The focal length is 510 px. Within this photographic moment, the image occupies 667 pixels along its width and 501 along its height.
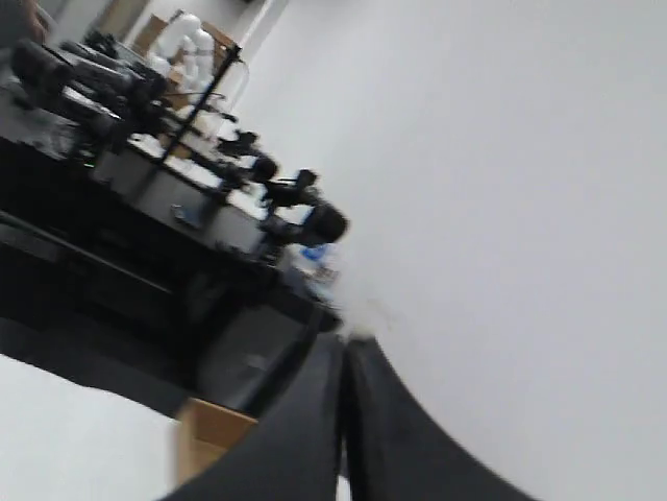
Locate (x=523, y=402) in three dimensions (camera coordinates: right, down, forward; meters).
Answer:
(0.320, 0.294, 0.877)

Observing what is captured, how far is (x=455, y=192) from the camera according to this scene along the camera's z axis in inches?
50.38

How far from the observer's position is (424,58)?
1705 mm

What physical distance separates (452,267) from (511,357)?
0.911 feet

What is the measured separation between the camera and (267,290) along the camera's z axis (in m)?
1.42

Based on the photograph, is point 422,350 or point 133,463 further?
point 422,350

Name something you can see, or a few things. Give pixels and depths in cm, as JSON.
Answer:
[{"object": "cardboard box", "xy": [207, 435], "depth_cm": 58.3}]

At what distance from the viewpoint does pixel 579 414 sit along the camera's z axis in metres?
0.79

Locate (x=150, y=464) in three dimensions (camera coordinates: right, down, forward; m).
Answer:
(-0.174, 0.224, 0.491)

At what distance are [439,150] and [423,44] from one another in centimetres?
53.3

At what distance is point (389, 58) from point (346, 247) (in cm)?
77.9

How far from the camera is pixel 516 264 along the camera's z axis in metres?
1.02

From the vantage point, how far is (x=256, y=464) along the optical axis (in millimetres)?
68

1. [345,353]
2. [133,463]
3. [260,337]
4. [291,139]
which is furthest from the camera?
[291,139]

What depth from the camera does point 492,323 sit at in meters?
1.00

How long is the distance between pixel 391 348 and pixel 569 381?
18.53 inches

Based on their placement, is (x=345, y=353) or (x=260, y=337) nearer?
(x=345, y=353)

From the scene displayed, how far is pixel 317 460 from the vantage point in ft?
0.23
